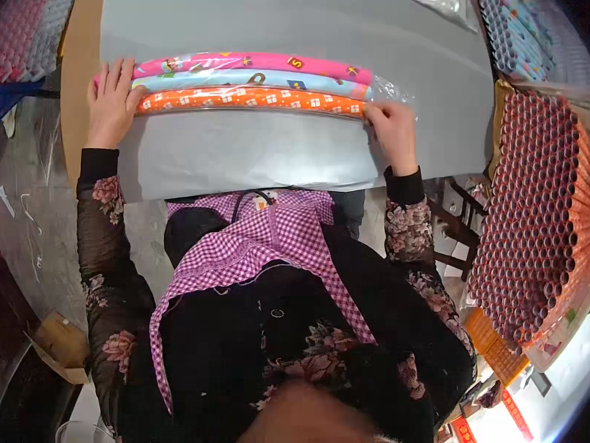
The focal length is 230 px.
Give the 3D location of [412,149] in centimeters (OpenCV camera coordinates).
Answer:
(17.1, -10.3, 28.6)

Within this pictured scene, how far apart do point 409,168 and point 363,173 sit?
0.125 m

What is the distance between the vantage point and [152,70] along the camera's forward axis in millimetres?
233

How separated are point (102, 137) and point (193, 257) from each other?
23.8 centimetres

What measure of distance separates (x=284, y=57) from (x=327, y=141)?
0.157m

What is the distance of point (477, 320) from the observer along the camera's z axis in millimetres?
1244

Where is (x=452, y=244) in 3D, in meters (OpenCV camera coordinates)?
(0.919, 0.134, 1.088)

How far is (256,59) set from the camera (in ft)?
0.861

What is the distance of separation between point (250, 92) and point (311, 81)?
91 millimetres

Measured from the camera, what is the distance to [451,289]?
138.4 centimetres

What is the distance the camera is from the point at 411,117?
0.279 meters

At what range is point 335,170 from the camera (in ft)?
1.294

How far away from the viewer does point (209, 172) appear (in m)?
0.353

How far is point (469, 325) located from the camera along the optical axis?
130.2cm

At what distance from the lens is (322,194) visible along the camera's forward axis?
43.5 cm

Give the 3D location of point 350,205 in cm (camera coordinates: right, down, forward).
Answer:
(12.3, -3.6, 49.6)
